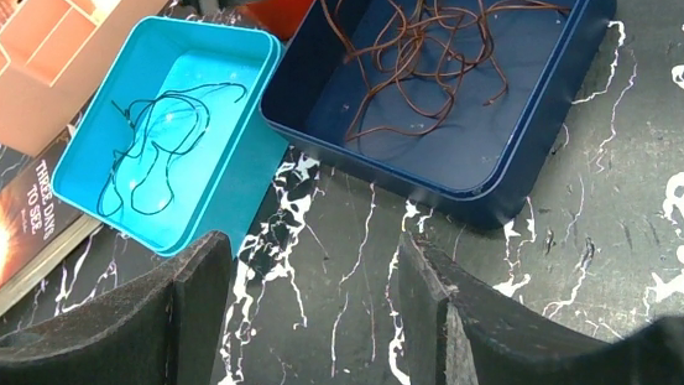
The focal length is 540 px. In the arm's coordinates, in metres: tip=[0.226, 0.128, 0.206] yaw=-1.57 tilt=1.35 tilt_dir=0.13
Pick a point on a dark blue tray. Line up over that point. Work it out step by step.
Dark blue tray: at (463, 168)
Spot straight below the gripper: (490, 339)
Gap right in the image ≈ -0.003 m
Gap up in the image ≈ 0.108 m
Image right, in the arm's axes = (cos(yaw), sin(yaw)) = (cos(-1.57), sin(-1.57)) = (0.001, -1.000)
Image up, in the arm's axes = (-sin(yaw), cos(yaw)) = (1.000, 0.001)
Move = gap right · image right + gap up · image up = -0.003 · (0.001, -1.000) + 0.108 · (1.000, 0.001) = (0.108, 0.003) m
Target = tip + move = (0.226, 0.128) + (0.108, 0.003) = (0.334, 0.131) m
Distance to move = √(0.108² + 0.003²) = 0.108 m
Already lined up (within 0.02 m)? 0.108 ≥ 0.02, so no
